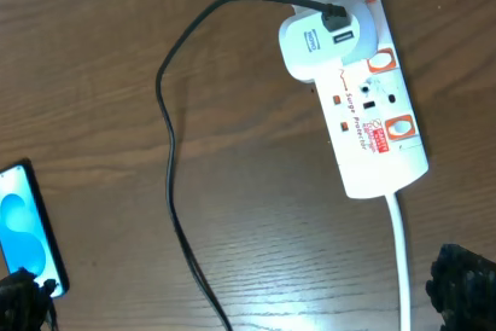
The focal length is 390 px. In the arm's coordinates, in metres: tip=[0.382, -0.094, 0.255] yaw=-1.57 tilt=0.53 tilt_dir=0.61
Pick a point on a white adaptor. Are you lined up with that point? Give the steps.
White adaptor: pixel (346, 59)
Where the gripper would land: (318, 187)
Gap right in the image ≈ 0.025 m
Gap up in the image ≈ 0.099 m
Image right, in the arm's axes = (cos(yaw), sin(yaw)) = (cos(-1.57), sin(-1.57)) = (0.001, -1.000)
Image up, in the arm's axes = (-sin(yaw), cos(yaw)) = (1.000, 0.001)
Move = gap right * image right + gap up * image up = 0.025 * (0.001, -1.000) + 0.099 * (1.000, 0.001) = (0.099, -0.025) m
Goal = tip + move = (0.382, -0.094) + (0.099, -0.025) = (0.481, -0.119) m
Distance to move = sqrt(0.099^2 + (-0.025)^2) = 0.102 m
Lined up (within 0.02 m)? 0.102 >= 0.02, so no
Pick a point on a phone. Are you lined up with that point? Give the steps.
Phone: pixel (11, 190)
Where the gripper would land: (318, 187)
Gap right in the image ≈ -0.348 m
Gap up in the image ≈ -0.015 m
Image right, in the arm's axes = (cos(yaw), sin(yaw)) = (cos(-1.57), sin(-1.57)) = (0.001, -1.000)
Image up, in the arm's axes = (-sin(yaw), cos(yaw)) = (1.000, 0.001)
Move = gap right * image right + gap up * image up = -0.348 * (0.001, -1.000) + (-0.015) * (1.000, 0.001) = (-0.015, 0.348) m
Goal = tip + move = (0.382, -0.094) + (-0.015, 0.348) = (0.367, 0.254) m
Distance to move = sqrt((-0.015)^2 + 0.348^2) = 0.348 m
Lined up (within 0.02 m)? 0.348 >= 0.02, so no
